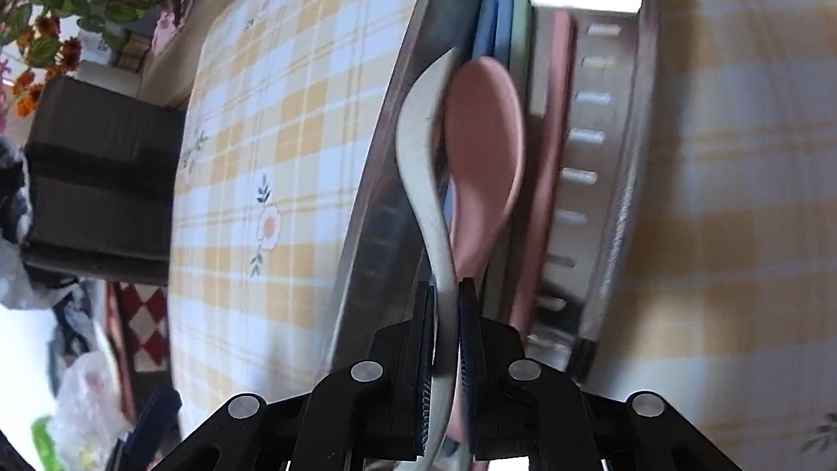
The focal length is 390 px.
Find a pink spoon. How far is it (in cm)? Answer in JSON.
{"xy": [483, 116], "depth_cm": 13.6}
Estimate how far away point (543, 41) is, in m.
0.160
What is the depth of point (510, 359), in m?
0.085
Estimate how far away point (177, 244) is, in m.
0.337
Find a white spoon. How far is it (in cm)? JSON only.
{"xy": [419, 122], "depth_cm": 13.2}
